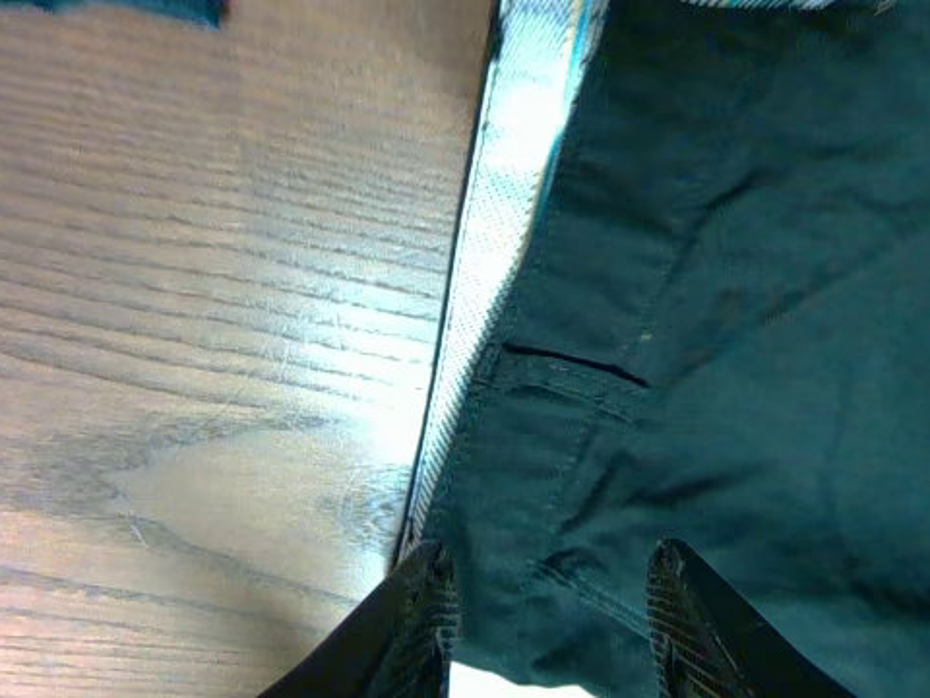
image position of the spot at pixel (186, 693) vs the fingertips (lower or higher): lower
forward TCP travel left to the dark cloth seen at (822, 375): 0.10 metres
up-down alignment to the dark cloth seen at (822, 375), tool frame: down: 0.02 metres
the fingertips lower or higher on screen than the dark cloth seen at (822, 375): lower
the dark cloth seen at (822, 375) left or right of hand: right
